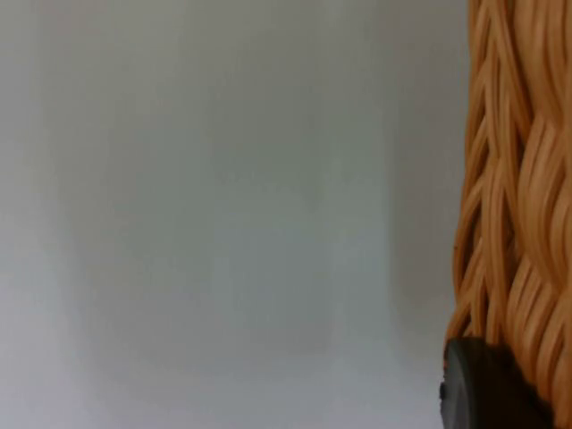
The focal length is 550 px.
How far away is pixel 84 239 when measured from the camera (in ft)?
0.692

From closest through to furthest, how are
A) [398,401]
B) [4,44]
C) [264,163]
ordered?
1. [4,44]
2. [264,163]
3. [398,401]

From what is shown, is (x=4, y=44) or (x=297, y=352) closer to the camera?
(x=4, y=44)

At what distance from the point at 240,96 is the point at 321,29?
0.144 ft

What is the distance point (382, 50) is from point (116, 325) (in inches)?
6.29

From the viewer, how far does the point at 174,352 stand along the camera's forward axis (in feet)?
0.762

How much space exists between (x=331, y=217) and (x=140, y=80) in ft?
0.323

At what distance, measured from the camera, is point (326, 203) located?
9.60 inches

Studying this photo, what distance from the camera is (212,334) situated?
0.237 metres

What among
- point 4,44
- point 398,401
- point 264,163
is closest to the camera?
point 4,44

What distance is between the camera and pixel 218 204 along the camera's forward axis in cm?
22.7

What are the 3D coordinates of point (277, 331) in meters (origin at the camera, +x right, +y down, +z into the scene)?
(-0.005, 0.048, 0.248)

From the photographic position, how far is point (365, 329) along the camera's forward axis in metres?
0.265

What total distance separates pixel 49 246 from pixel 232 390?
0.327 feet

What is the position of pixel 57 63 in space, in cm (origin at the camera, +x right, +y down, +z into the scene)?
(-8.2, -5.7, 19.7)

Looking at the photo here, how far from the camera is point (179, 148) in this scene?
0.217 meters

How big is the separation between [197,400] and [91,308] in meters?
0.062

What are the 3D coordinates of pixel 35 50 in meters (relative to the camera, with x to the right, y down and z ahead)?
(-0.089, -0.061, 0.193)

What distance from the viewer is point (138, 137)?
21.1 centimetres

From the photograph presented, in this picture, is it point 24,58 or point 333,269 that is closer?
point 24,58

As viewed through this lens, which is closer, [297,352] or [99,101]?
[99,101]

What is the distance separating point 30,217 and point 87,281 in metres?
0.032

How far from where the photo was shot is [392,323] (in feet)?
0.884
